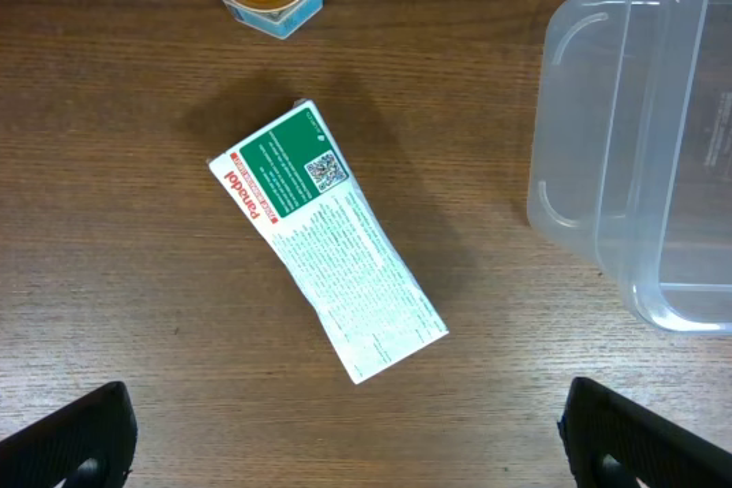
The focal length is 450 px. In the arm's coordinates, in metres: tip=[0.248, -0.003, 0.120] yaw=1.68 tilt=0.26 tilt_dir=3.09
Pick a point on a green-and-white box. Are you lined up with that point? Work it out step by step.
Green-and-white box: at (326, 238)
Spot straight below the gripper: (341, 278)
Error right in the image ≈ -0.006 m
Error up in the image ≈ 0.018 m
Image right, in the arm's axes = (cos(yaw), sin(yaw)) = (cos(1.68), sin(1.68)) = (-0.109, 0.994)
Image up, in the arm's axes = (-sin(yaw), cos(yaw)) = (-0.994, -0.109)
Move = error right × image right + error up × image up = -0.006 × (-0.109, 0.994) + 0.018 × (-0.994, -0.109) = (-0.017, -0.008) m
Target = tip + move = (0.248, -0.003) + (-0.017, -0.008) = (0.231, -0.011) m
Length of the move = √((-0.017)² + (-0.008)²) = 0.019 m
Lined up (within 0.02 m)? 0.019 < 0.02, so yes
